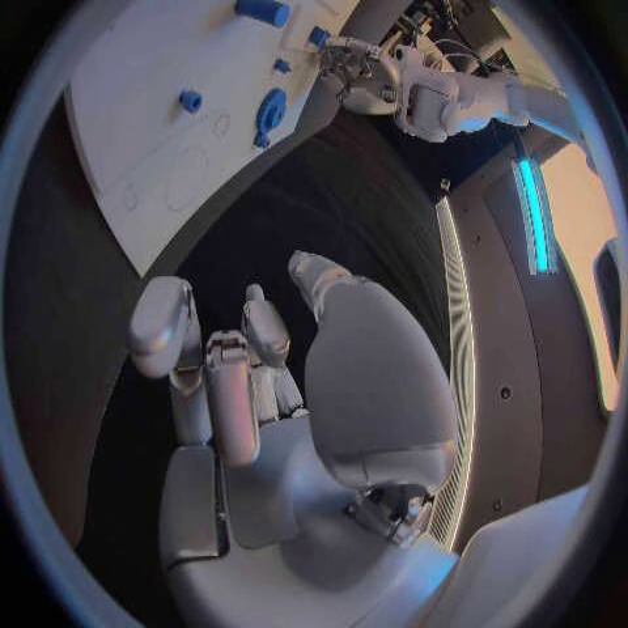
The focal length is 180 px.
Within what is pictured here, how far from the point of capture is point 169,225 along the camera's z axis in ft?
0.523

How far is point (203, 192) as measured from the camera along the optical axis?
191 mm

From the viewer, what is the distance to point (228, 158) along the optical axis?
0.196m

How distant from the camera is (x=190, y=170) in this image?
14.3cm

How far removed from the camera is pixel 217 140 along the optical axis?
0.497 ft

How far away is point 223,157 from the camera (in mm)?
183

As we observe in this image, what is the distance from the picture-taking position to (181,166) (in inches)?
4.96

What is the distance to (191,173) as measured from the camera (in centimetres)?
14.7

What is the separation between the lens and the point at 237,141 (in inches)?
7.35
